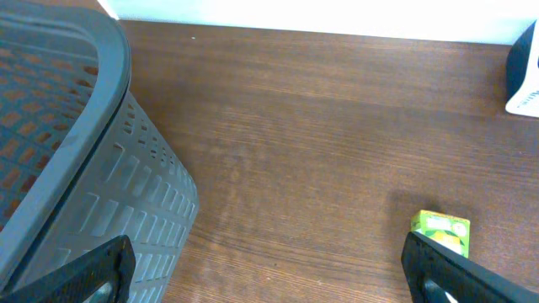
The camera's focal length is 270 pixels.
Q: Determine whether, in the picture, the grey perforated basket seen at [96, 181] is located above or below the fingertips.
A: Above.
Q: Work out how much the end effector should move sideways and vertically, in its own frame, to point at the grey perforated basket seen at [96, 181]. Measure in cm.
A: 11.0 left, 2.1 down
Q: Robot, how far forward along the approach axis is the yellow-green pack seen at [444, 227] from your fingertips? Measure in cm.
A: 17.7
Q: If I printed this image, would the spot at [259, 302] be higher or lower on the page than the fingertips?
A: Lower.
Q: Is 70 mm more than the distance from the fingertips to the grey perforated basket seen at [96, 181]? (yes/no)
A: No.
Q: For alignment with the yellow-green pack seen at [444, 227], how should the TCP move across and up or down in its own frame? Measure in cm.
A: 20.5 right, 14.8 down
